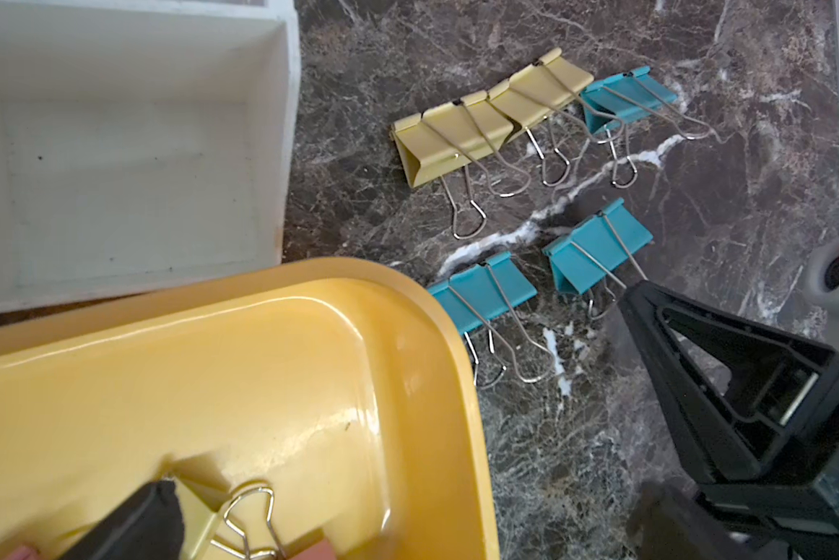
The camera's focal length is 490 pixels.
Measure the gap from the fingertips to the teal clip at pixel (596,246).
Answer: The teal clip at pixel (596,246) is located 7.7 inches from the end effector's fingertips.
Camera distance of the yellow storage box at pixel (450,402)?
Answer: The range from the camera to the yellow storage box at pixel (450,402) is 6.6 inches.
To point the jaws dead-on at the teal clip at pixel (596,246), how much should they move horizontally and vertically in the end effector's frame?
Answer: The sideways and vertical offset from the gripper's axis to the teal clip at pixel (596,246) is 4.0 inches right and 1.3 inches down.
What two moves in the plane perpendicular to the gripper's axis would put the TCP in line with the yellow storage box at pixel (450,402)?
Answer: Aligning the claw with the yellow storage box at pixel (450,402) in the gripper frame takes 0.6 inches right and 1.4 inches down.
